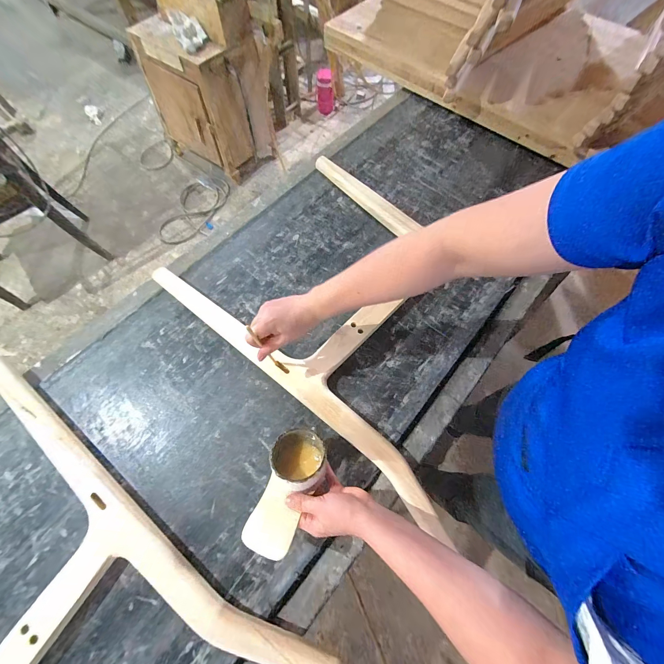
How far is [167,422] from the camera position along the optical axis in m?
0.540

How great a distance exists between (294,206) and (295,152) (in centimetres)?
137.3

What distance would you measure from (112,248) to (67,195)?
1.842 ft

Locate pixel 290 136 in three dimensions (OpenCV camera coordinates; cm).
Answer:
(-26.9, -126.4, 189.3)

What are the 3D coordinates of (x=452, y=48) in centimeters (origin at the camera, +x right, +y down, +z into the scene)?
(38.8, -91.5, 94.7)

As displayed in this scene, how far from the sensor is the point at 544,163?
2.656 feet

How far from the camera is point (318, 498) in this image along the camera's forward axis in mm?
406

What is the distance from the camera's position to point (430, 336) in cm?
61.4

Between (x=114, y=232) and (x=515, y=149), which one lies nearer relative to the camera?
(x=515, y=149)

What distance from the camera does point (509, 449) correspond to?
42.6 cm

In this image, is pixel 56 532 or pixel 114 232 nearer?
pixel 56 532

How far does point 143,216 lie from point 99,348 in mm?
1308

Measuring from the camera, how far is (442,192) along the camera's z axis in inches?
30.53

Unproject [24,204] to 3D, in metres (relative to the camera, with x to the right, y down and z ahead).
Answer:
(-1.135, -0.470, 1.085)

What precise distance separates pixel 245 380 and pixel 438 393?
377mm

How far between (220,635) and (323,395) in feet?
1.167

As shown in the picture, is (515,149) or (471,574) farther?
(515,149)

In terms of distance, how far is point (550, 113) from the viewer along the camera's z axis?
79.7 cm

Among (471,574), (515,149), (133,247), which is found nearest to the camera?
(471,574)

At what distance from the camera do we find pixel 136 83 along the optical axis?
2030 millimetres

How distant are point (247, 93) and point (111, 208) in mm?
959

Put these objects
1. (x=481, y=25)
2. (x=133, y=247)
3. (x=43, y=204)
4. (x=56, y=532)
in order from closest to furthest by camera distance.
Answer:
1. (x=56, y=532)
2. (x=481, y=25)
3. (x=43, y=204)
4. (x=133, y=247)

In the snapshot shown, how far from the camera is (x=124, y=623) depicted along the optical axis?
0.435 meters
